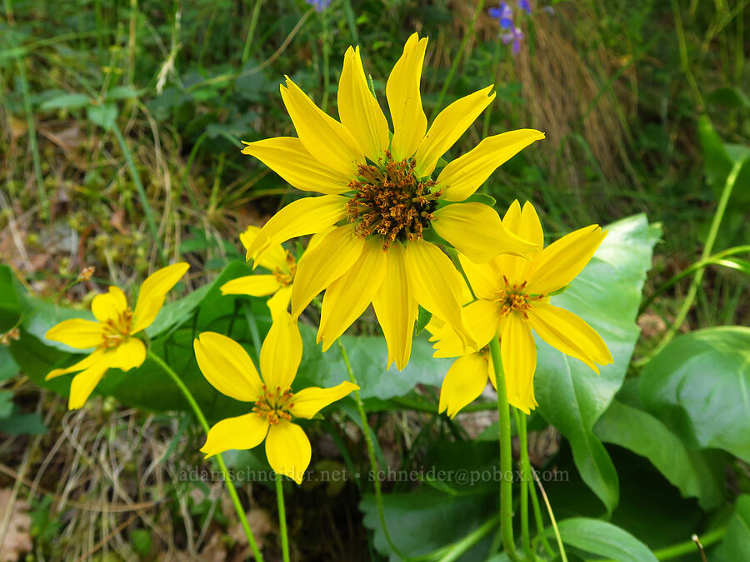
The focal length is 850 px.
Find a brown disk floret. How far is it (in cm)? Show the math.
Position in the image: (391, 201)
Opposite edges: (351, 198), (436, 206)
Apparent size = √((436 - 351)² + (206 - 198)²) = 85 px
Real size ≈ 2.1 cm
Depth = focal length · real size / apparent size = 850 · 2.1 / 85 = 21.0 cm
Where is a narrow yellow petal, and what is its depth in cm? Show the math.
Position in the image: (407, 98)
Opposite edges: (402, 158), (412, 33)
Apparent size = √((412 - 402)² + (158 - 33)²) = 125 px
Real size ≈ 3.0 cm
Depth = focal length · real size / apparent size = 850 · 3.0 / 125 = 20.4 cm
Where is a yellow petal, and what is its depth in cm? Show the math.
Position in the image: (396, 307)
Opposite edges: (392, 244), (399, 369)
Apparent size = √((399 - 392)² + (369 - 244)²) = 125 px
Real size ≈ 3.0 cm
Depth = focal length · real size / apparent size = 850 · 3.0 / 125 = 20.4 cm
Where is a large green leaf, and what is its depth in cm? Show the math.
Position in the image: (619, 332)
Opposite edges: (584, 479), (624, 220)
Apparent size = √((624 - 584)² + (479 - 220)²) = 262 px
Real size ≈ 8.8 cm
Depth = focal length · real size / apparent size = 850 · 8.8 / 262 = 28.5 cm
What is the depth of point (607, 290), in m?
0.315
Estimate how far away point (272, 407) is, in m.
0.248
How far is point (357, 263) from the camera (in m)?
0.208
